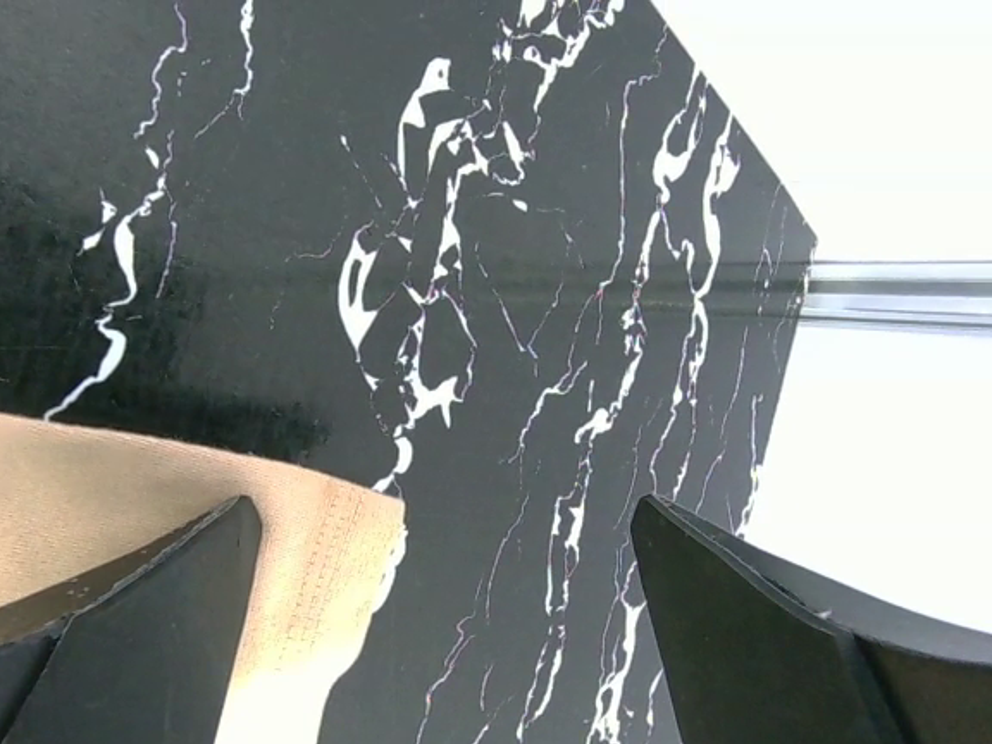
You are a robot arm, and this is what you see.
Estimate the distance from the fingertips to the beige cloth located at column 6, row 503. In inches, please. A rough figure will do. Use a full sentence.
Distance from the claw tips to the beige cloth located at column 6, row 503 is estimated at 3 in.

